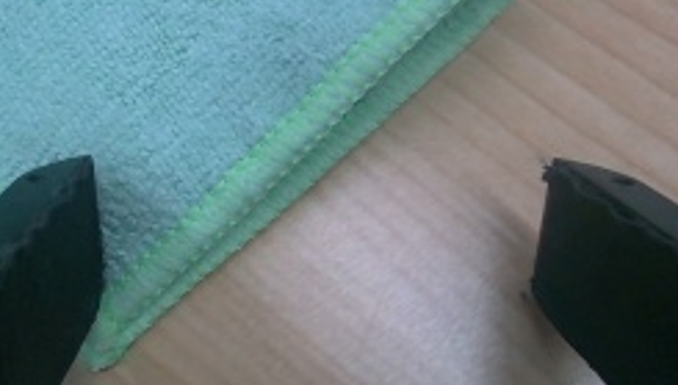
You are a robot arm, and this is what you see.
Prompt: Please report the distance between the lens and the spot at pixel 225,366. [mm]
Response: I'd estimate 100 mm.

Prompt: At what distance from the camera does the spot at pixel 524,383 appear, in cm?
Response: Approximately 10.2 cm.

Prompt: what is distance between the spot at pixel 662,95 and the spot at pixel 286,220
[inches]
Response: Estimated: 3.1 in.

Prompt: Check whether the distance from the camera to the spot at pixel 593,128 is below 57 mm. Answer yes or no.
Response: No

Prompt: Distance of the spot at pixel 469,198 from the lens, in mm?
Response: 114 mm or so.

